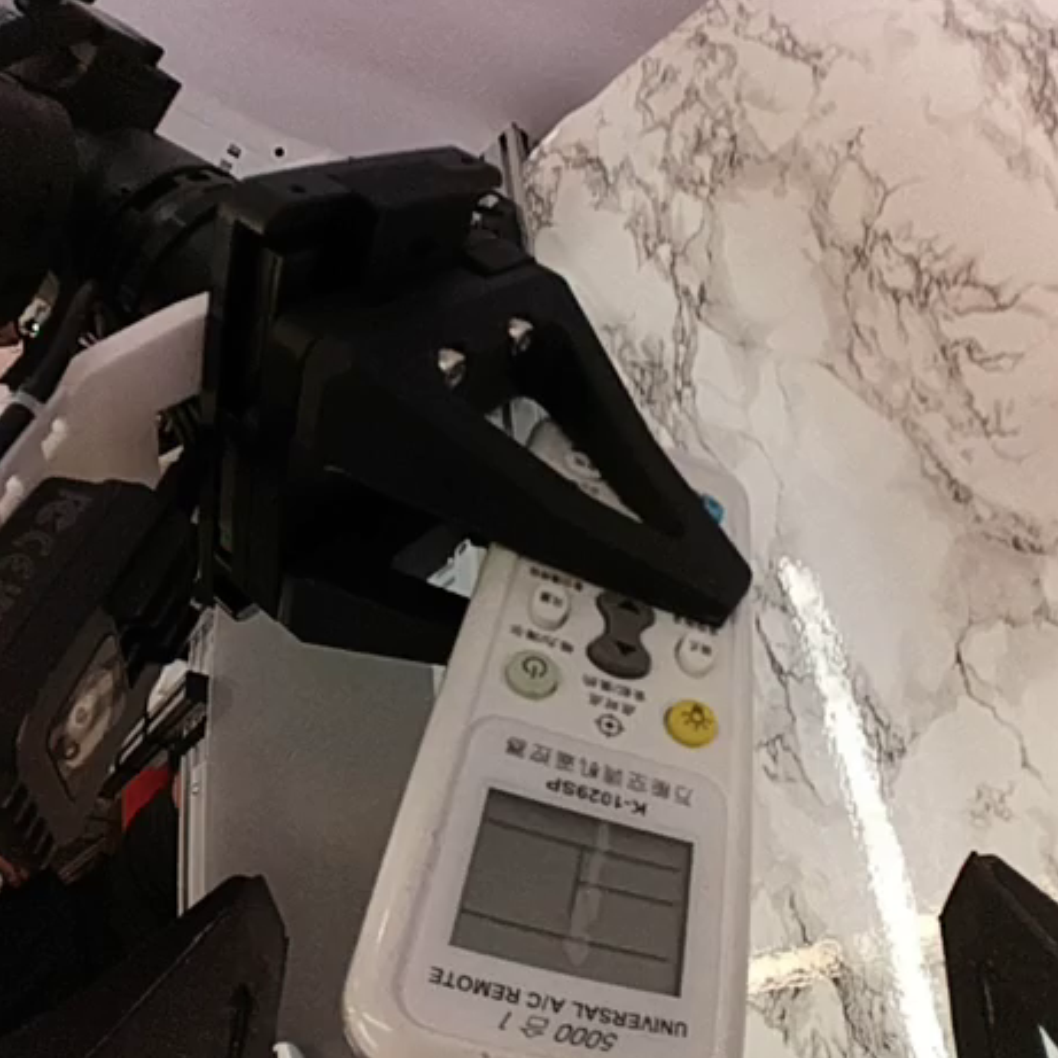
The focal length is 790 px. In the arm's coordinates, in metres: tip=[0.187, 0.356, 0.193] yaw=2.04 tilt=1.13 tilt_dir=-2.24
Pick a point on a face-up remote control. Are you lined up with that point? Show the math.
Face-up remote control: pixel (558, 923)
Spot straight below the gripper: (617, 922)
Offset right in the image ≈ 0.003 m
Offset up in the image ≈ 0.000 m
Image right, in the arm's axes = (cos(yaw), sin(yaw)) = (cos(2.04), sin(2.04)) = (-0.452, 0.892)
Image up, in the arm's axes = (-sin(yaw), cos(yaw)) = (-0.892, -0.452)
Move = offset right × image right + offset up × image up = 0.003 × (-0.452, 0.892) + 0.000 × (-0.892, -0.452) = (-0.001, 0.003) m
New position = tip + move = (0.187, 0.356) + (-0.001, 0.003) = (0.186, 0.359) m
Length of the move = √((-0.001)² + 0.003²) = 0.003 m
Lined up (within 0.02 m)? 0.003 < 0.02, so yes
